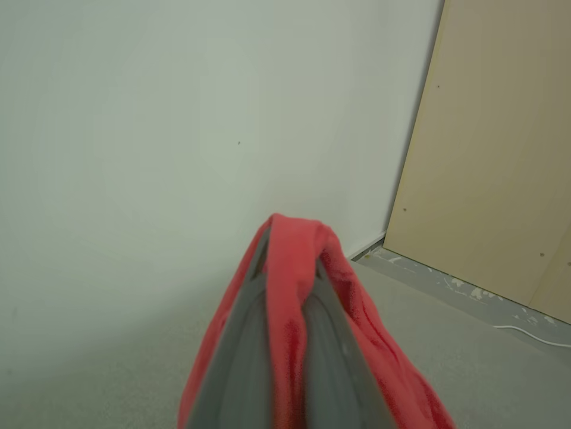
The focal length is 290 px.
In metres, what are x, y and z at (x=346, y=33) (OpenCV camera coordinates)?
(0.154, -0.457, 0.742)

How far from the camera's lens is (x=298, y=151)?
729mm

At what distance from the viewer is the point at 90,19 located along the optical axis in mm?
349

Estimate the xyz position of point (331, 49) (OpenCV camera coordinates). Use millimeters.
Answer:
(113, -403, 719)

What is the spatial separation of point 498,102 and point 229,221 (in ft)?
2.976

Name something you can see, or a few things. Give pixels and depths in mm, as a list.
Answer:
- beige panel (535, 148): 875 mm

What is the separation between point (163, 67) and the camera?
1.423ft

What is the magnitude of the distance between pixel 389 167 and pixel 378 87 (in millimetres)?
350

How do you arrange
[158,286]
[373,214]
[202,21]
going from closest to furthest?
[202,21] < [158,286] < [373,214]

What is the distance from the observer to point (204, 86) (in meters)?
0.493

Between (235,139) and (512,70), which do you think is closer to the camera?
(235,139)

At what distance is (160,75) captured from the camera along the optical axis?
17.09 inches

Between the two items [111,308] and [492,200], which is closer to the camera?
[111,308]

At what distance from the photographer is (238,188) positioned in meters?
0.617

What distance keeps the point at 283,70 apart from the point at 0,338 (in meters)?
0.663

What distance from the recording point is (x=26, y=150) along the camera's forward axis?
330 mm

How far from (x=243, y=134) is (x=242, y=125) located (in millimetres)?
18

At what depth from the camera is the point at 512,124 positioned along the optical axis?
0.895 m
